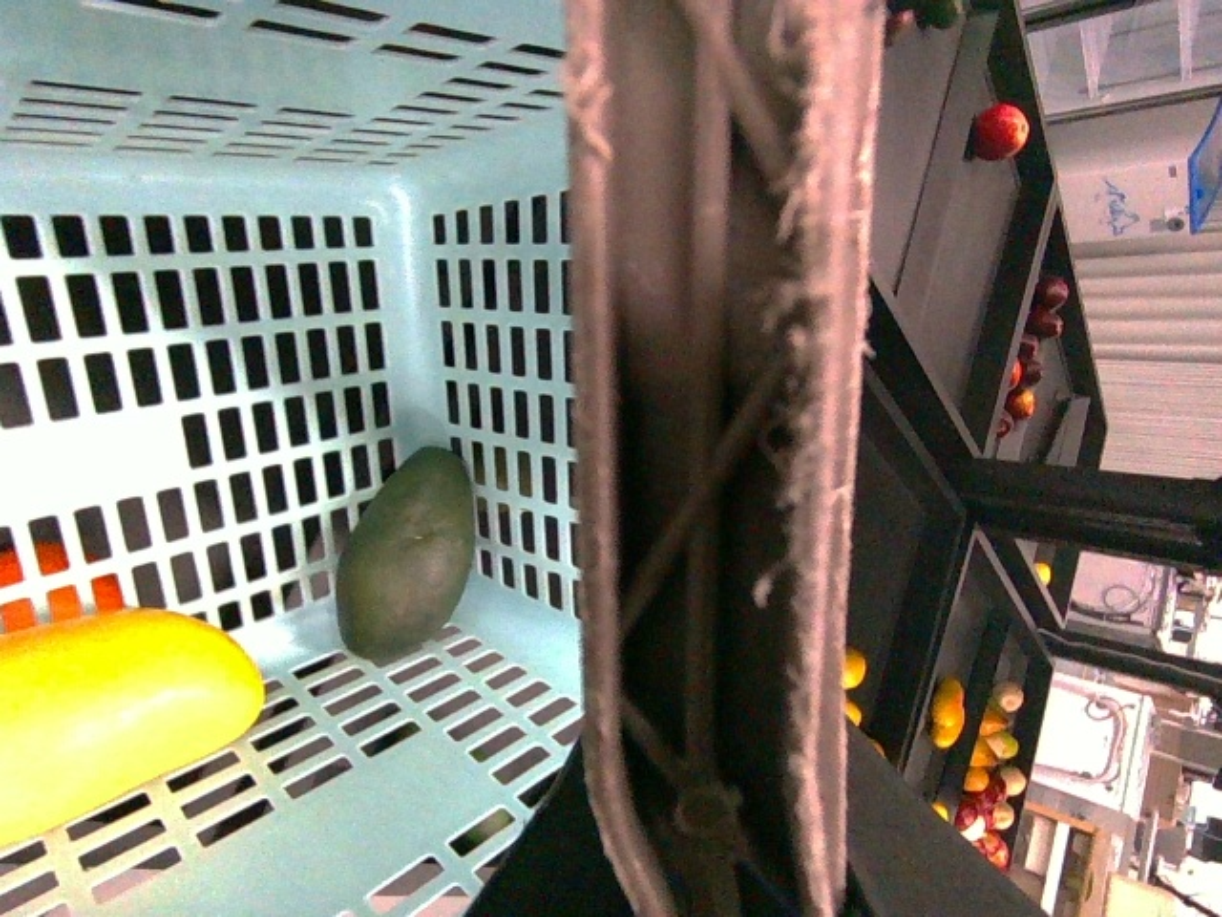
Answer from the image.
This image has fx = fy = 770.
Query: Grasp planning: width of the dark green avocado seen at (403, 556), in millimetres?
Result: 54mm
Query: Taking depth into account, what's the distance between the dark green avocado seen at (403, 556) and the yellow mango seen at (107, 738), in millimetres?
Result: 120mm
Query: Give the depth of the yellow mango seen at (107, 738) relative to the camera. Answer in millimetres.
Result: 233mm
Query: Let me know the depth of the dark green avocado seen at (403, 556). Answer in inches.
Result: 12.6in
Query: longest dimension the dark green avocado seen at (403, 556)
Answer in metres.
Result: 0.096m
